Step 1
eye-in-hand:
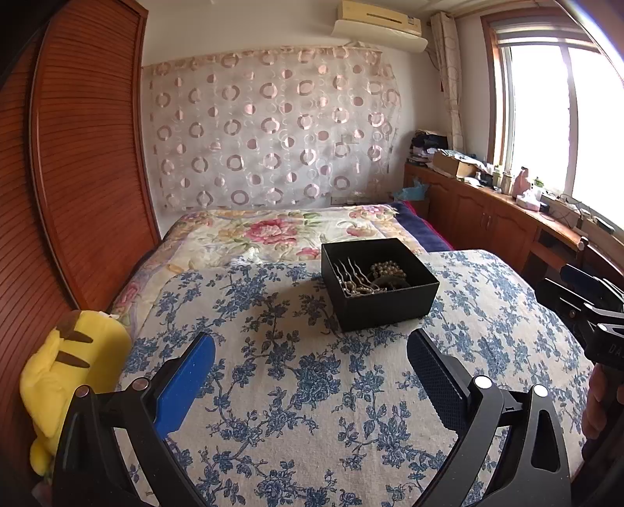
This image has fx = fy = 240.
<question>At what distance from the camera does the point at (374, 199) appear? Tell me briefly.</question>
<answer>Depth: 223cm.</answer>
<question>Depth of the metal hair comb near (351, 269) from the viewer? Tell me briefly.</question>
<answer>Around 37cm.</answer>
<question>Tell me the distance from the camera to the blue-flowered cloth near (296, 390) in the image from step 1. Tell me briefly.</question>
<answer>Looks like 22cm.</answer>
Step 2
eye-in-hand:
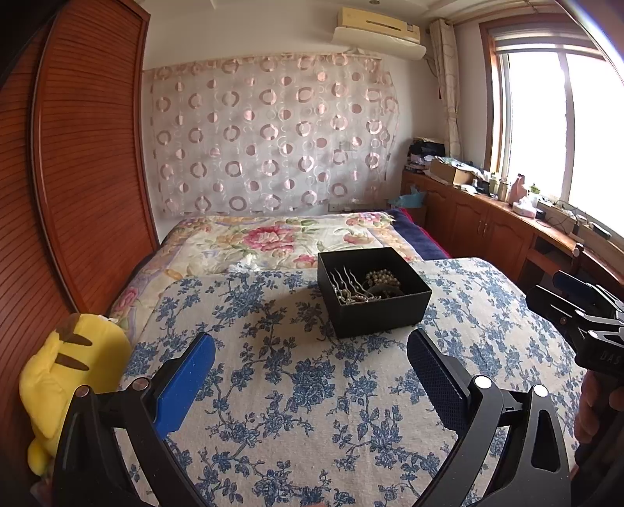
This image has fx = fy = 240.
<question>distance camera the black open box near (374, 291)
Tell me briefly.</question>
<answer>About 35cm from the camera.</answer>
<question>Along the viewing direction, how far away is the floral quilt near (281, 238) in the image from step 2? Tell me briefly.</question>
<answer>It's 125cm away.</answer>
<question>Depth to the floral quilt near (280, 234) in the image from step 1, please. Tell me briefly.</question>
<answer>Close to 120cm.</answer>
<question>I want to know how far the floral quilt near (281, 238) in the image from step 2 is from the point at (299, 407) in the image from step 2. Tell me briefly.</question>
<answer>Roughly 109cm in a straight line.</answer>
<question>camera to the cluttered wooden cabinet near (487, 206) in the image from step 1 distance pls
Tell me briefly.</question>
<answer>122cm, roughly.</answer>
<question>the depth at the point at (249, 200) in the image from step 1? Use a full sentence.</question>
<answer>The point at (249, 200) in the image from step 1 sits about 208cm away.</answer>
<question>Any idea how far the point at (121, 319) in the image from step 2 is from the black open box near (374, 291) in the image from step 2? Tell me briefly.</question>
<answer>Estimated: 74cm.</answer>
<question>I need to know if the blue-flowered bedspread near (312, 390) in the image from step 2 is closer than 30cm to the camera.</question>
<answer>Yes</answer>
